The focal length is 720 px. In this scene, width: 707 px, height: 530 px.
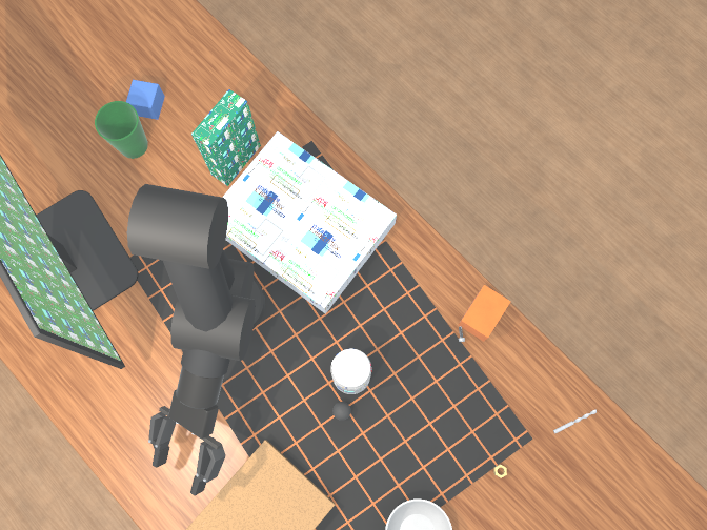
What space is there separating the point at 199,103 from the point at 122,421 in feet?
2.03

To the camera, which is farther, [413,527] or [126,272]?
[126,272]

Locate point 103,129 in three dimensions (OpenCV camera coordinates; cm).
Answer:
(-45.8, -24.8, 131.2)

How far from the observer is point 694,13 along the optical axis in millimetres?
2217

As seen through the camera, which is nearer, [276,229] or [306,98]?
[276,229]

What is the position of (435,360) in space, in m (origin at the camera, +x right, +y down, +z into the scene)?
(0.144, 0.168, 1.282)

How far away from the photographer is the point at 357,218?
50.84 inches

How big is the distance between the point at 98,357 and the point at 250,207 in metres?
0.40

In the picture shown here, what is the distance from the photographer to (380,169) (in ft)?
6.85

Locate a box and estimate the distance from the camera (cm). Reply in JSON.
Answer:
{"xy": [304, 221], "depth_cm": 129.0}

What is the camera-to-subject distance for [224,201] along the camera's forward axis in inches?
35.26

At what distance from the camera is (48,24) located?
145.6cm

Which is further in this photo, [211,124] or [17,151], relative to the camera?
[17,151]

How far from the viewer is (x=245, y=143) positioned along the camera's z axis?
131.4 cm

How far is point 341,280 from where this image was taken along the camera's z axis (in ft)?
4.14

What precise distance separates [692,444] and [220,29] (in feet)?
5.07

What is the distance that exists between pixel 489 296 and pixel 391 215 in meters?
0.22

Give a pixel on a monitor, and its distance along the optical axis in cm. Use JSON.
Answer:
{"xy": [15, 218], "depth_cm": 105.6}

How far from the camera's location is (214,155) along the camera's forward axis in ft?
4.02

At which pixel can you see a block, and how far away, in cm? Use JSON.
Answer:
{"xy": [146, 99], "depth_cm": 135.7}
